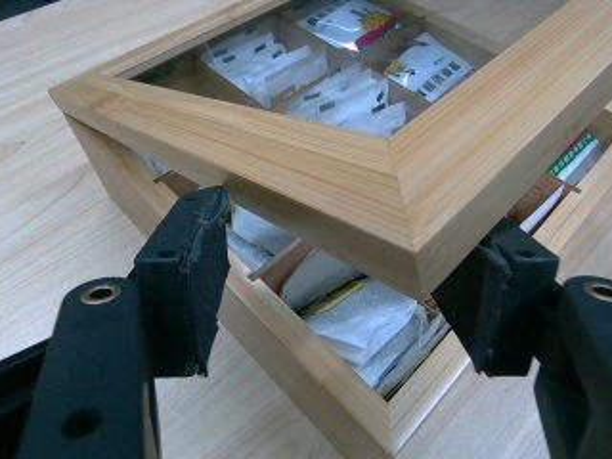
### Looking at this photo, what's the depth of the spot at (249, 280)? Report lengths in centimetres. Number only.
16.4

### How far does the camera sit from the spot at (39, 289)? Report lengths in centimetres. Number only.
23.9

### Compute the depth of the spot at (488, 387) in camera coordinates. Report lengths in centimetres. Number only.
21.5

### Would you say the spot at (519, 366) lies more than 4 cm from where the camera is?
yes

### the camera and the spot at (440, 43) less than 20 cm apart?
no

